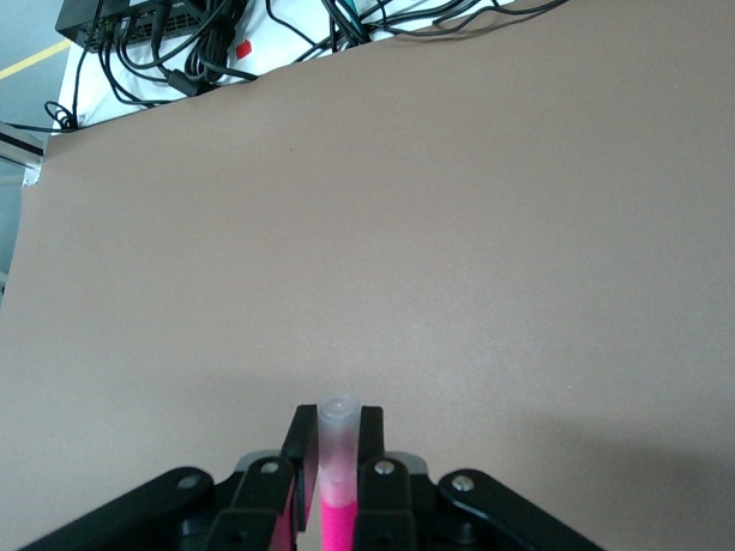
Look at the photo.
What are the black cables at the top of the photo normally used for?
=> Carrying power or data
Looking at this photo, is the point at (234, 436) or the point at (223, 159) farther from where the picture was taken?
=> point at (223, 159)
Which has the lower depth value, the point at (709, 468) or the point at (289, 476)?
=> point at (289, 476)
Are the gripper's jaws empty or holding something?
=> They are closed around an object, holding it between them.
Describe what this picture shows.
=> A black gripper holds a bright pink object with a translucent whitish end over a plain tan surface, with a tangle of black cables and a black device at the top.
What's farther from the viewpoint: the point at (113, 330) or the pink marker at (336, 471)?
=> point at (113, 330)
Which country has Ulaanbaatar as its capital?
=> Ulaanbaatar is the capital of Mongolia.
